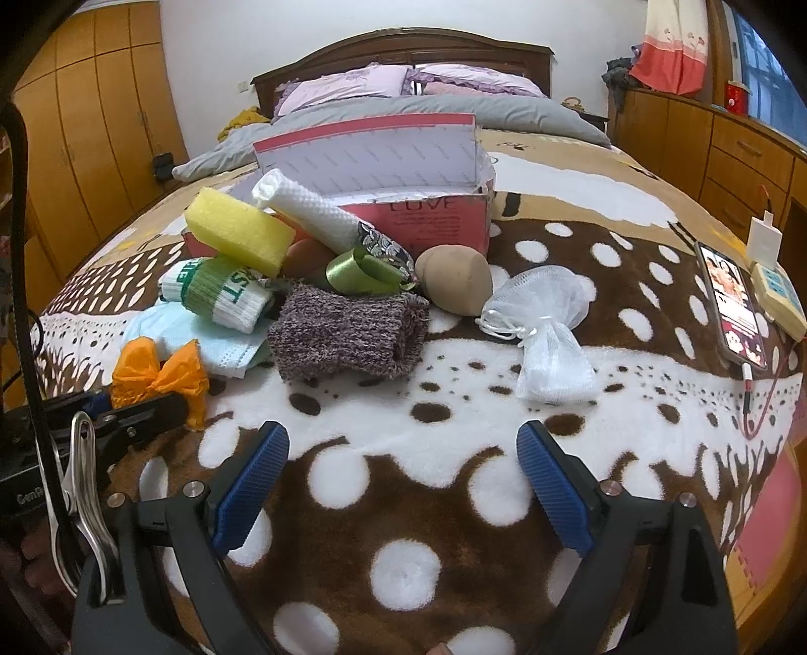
- what's the real distance the yellow sponge block at <231, 226> to the green ribbon at <354, 273>
- About 7.6 cm.
- I'd like the distance from the camera to the green ribbon.
- About 15.2 cm.
- What would the green ribbon measure tip to tip?
- About 3.9 cm.
